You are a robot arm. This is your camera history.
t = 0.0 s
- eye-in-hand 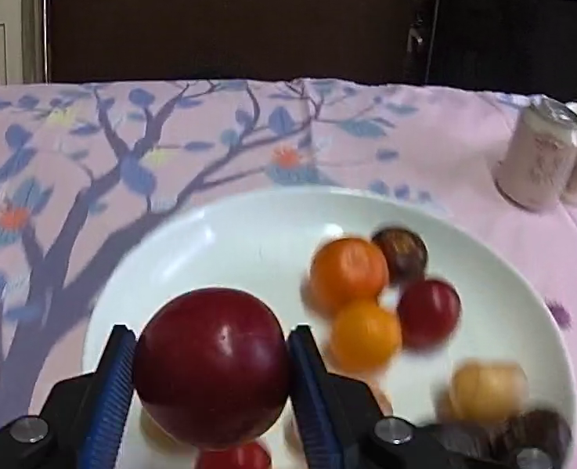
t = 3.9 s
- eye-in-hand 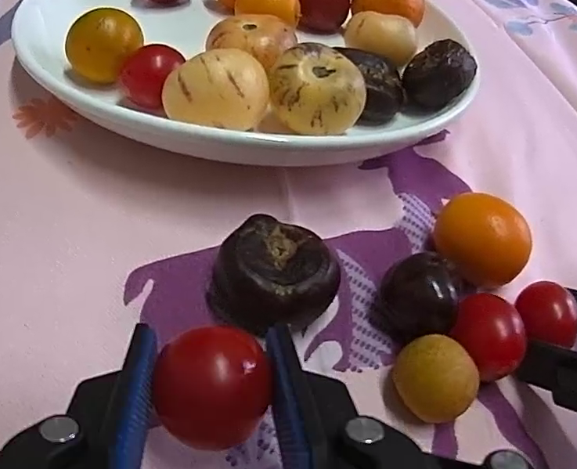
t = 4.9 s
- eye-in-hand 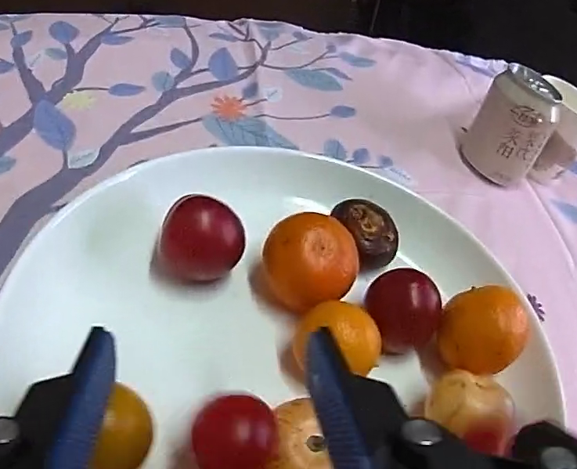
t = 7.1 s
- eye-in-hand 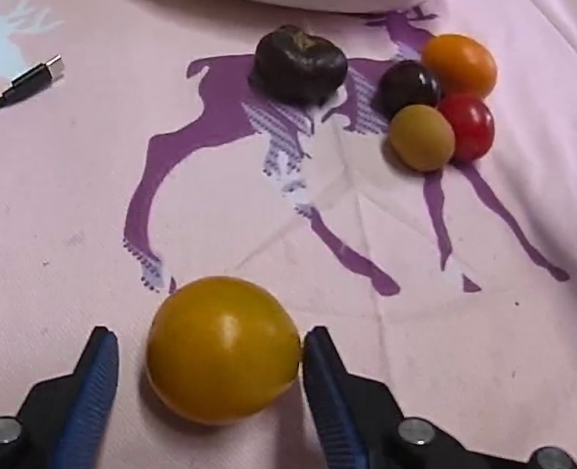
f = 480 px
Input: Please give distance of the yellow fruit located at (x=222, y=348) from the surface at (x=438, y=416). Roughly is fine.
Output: 8 cm
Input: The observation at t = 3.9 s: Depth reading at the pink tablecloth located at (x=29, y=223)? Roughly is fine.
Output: 16 cm
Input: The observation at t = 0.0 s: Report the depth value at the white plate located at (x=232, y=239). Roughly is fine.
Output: 30 cm
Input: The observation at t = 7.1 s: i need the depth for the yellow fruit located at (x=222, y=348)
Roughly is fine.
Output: 10 cm
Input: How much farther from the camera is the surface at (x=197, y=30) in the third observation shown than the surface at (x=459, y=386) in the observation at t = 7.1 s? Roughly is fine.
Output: 26 cm
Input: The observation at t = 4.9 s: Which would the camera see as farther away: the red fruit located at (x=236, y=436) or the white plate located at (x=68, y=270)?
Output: The white plate
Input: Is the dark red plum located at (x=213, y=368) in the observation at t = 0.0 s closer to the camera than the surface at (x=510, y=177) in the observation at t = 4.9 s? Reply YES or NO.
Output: YES
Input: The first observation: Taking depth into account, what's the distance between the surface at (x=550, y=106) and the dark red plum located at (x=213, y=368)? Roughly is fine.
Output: 40 cm
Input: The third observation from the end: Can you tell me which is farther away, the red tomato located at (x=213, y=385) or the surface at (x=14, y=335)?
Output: The surface at (x=14, y=335)
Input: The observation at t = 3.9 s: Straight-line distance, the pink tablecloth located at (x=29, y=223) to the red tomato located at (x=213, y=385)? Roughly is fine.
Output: 11 cm
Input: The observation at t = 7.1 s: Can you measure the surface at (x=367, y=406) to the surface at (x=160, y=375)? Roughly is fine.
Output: 5 cm
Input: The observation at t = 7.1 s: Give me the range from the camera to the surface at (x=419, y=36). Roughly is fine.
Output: 27 cm
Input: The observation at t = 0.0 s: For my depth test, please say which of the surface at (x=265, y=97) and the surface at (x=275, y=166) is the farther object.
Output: The surface at (x=265, y=97)
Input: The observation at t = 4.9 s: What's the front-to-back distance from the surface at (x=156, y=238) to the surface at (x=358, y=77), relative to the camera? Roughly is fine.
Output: 20 cm
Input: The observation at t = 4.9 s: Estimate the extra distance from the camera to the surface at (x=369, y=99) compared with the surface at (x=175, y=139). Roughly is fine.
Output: 10 cm
